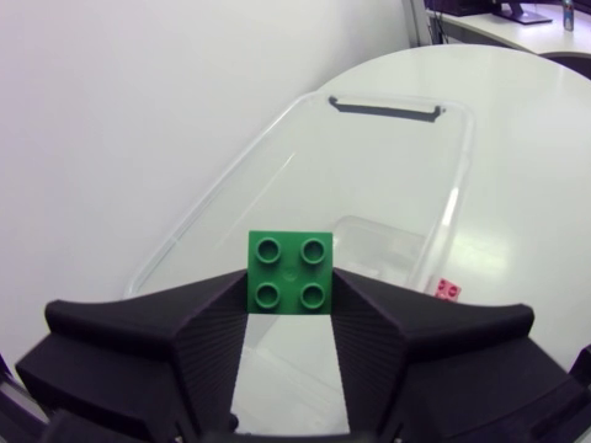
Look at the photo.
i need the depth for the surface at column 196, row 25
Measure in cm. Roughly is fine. about 39 centimeters
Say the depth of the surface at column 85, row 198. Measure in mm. about 334 millimeters
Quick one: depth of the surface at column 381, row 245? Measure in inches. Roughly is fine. about 14 inches
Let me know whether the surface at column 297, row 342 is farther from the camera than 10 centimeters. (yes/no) yes
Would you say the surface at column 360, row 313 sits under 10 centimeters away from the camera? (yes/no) yes
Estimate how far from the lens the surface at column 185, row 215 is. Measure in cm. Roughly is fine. about 50 centimeters
